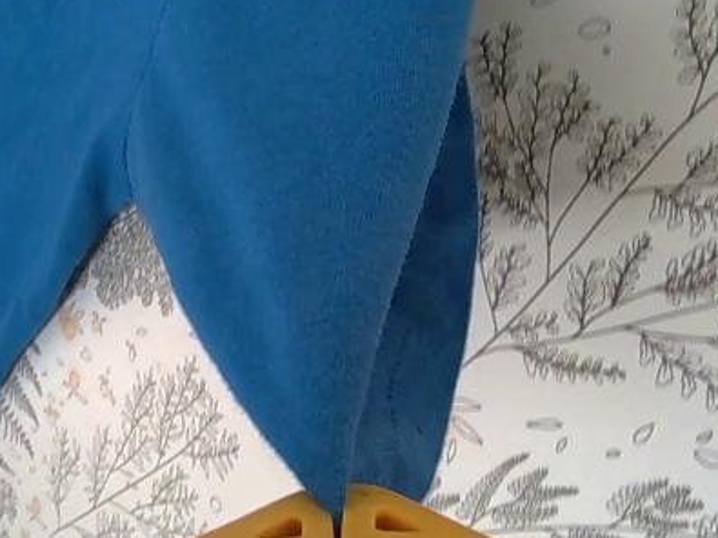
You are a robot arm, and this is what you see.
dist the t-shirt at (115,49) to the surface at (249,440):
15.5 cm.
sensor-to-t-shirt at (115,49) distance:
26.9 cm.
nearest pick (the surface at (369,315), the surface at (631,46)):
The surface at (369,315).
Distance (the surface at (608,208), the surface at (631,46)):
3.5 cm.
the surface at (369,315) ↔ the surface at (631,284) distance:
6.9 cm.
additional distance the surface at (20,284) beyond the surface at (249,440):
9.2 cm.
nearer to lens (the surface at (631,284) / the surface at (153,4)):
The surface at (631,284).
